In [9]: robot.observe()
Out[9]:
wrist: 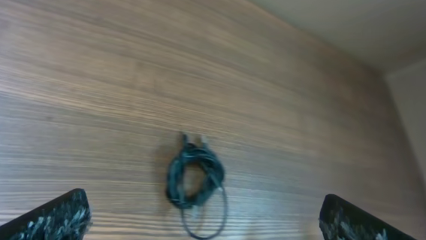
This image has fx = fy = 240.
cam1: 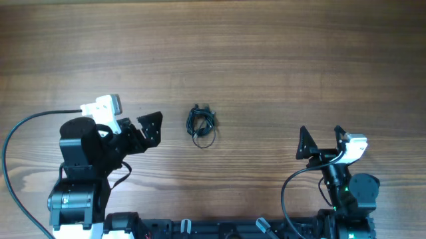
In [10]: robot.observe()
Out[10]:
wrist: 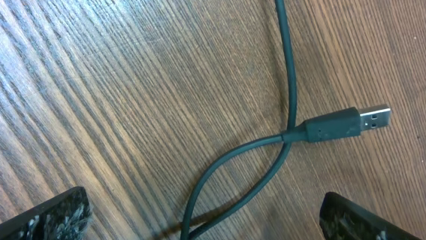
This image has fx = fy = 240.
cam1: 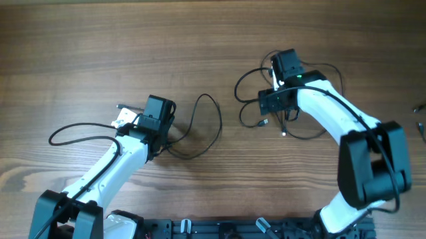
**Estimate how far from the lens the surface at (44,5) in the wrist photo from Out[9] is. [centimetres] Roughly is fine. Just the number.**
33

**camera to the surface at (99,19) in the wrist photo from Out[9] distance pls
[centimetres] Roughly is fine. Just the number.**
36

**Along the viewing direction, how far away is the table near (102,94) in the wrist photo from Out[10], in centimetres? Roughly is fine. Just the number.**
12

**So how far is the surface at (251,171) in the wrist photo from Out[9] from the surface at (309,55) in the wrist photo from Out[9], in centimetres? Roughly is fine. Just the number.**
42

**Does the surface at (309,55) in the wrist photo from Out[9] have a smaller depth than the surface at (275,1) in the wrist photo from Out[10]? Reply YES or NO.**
NO.

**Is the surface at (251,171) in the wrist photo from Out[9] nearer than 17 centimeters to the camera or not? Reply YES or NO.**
NO.

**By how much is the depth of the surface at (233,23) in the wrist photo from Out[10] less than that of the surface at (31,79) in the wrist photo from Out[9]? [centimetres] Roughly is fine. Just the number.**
16

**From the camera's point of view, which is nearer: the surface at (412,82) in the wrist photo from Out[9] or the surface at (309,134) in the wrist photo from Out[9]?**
surface at (309,134) in the wrist photo from Out[9]

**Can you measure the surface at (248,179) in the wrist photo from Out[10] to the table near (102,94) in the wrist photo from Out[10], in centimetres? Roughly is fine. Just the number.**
9

